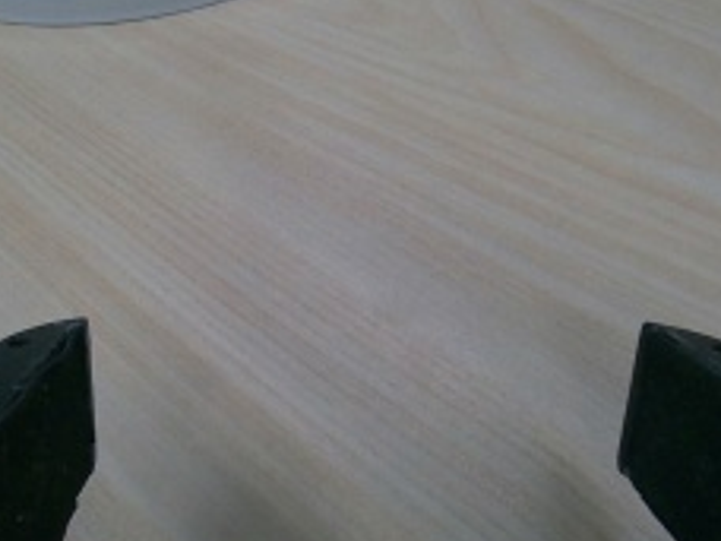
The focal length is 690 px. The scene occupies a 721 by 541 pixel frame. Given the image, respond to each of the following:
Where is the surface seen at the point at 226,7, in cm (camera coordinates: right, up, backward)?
(-3.7, 7.2, -18.8)

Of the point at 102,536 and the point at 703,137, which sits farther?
the point at 703,137

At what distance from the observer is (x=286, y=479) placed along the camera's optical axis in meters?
0.117

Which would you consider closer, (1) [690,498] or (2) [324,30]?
(1) [690,498]

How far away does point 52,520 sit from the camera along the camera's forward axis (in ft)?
0.244

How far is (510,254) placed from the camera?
142 mm

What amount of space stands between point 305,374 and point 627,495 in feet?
0.190

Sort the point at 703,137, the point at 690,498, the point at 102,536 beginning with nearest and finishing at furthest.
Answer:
the point at 690,498, the point at 102,536, the point at 703,137

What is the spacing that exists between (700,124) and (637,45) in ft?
0.090

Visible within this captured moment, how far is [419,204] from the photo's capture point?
0.149m

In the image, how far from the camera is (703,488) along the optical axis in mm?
78

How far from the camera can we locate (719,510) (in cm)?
7.6

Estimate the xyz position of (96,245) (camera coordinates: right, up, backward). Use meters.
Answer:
(-0.058, 0.006, -0.146)

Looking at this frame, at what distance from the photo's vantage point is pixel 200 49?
0.587 ft

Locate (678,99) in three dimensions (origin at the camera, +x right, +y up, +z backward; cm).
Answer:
(7.1, 3.8, -16.4)

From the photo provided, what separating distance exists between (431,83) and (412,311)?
63 mm

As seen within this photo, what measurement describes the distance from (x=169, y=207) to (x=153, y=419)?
5.0 cm

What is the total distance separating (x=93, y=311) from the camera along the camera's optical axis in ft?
0.447

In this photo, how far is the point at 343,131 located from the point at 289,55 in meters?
0.031

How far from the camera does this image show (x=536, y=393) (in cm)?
12.5

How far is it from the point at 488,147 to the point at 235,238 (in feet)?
0.196

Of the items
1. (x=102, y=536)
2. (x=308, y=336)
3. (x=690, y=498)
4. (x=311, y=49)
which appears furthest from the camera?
(x=311, y=49)

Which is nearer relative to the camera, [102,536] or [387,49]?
[102,536]
